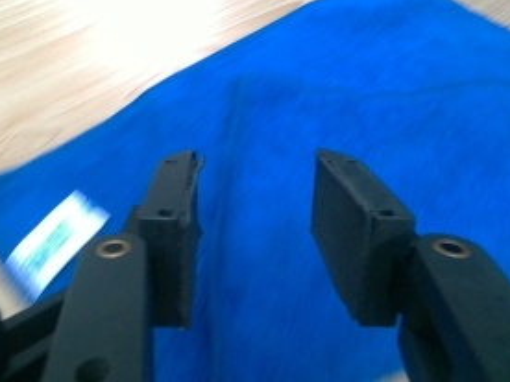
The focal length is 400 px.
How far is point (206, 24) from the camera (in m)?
0.241
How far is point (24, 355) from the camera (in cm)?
6.1
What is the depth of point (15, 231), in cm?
15.9
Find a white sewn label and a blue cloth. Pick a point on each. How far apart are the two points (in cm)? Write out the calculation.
White sewn label: at (41, 255), depth ≈ 15.4 cm
Blue cloth: at (385, 78), depth ≈ 21.6 cm
Difference across the image ≈ 17.9 cm
Depth difference = 21.6 − 15.4 = 6.2 cm
Distance = √(difference across the image² + depth difference²) = √(17.9² + 6.2²) = 18.9 cm
